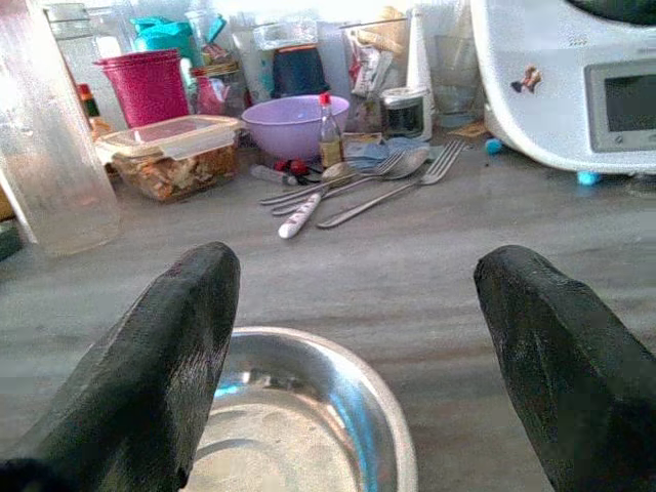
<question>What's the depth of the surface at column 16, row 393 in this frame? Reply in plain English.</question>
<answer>8.7 inches.</answer>
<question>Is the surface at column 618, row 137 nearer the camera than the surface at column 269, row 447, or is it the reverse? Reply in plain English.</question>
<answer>The surface at column 269, row 447 sits closer.</answer>
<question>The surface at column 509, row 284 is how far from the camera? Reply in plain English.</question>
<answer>It's roughly 3.3 inches from the lens.</answer>
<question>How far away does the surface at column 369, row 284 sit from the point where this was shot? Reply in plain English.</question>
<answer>Approximately 10.7 inches.</answer>
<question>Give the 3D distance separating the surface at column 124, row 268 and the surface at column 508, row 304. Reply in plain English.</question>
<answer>Looks like 12.8 inches.</answer>
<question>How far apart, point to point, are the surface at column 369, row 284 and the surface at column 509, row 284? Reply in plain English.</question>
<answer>Estimated: 7.4 inches.</answer>
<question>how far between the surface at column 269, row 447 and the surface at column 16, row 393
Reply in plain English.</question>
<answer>I'd say 5.9 inches.</answer>
